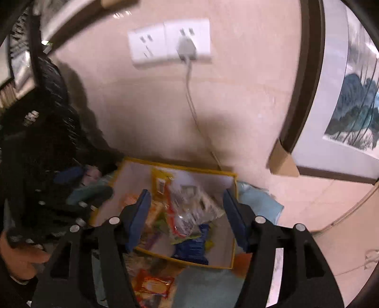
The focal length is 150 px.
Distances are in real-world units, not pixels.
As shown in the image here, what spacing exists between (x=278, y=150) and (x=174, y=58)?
0.993ft

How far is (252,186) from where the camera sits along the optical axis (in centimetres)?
44.6

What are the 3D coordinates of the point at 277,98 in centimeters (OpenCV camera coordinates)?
(18.1, -11.5, 23.8)

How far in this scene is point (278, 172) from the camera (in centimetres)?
30.6

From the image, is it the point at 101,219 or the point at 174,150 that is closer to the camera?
the point at 101,219

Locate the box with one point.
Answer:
[230,237]

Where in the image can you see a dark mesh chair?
(47,133)

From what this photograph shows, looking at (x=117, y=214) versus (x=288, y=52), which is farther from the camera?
(x=117, y=214)

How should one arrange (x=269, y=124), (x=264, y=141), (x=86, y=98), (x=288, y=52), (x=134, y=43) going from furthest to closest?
(x=86, y=98), (x=264, y=141), (x=269, y=124), (x=134, y=43), (x=288, y=52)

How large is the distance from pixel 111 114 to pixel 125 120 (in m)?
0.057

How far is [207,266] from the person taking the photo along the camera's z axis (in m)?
0.204

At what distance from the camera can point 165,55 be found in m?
0.237

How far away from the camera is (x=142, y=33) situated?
0.676 ft

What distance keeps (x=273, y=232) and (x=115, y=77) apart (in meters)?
0.406

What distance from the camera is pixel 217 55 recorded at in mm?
218

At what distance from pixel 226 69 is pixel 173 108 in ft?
0.496

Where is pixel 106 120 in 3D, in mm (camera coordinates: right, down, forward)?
(-266, -112, 415)

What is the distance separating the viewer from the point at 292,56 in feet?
0.550

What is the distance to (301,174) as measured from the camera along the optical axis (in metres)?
0.295
